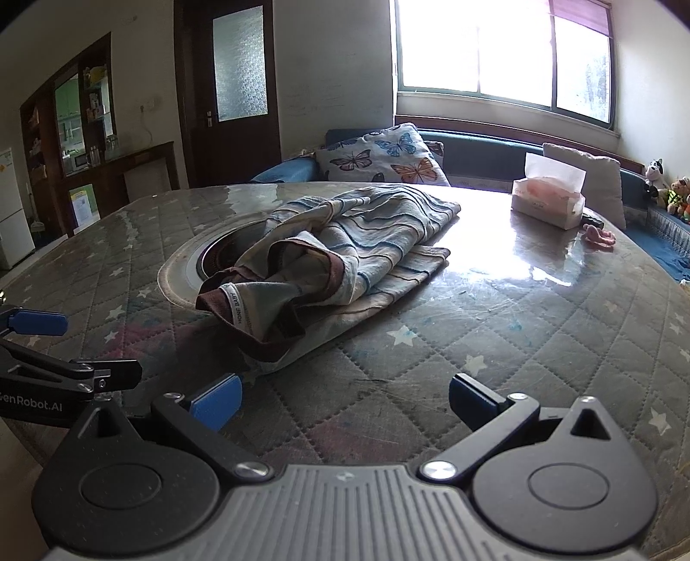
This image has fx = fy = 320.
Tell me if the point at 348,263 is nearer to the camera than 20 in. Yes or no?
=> yes
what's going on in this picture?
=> a robot gripper with blue pads is over a table with a crumpled striped cloth on it, in a room with a blue sofa and a bright window.
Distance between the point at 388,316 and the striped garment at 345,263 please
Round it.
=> 2 in
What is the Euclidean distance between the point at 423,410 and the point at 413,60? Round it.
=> 113 in
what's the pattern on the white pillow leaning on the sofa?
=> butterflies
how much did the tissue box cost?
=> can't tell from the photo
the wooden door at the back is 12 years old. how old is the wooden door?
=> the wooden door is 12 years old.
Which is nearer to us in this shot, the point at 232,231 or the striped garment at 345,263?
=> the striped garment at 345,263
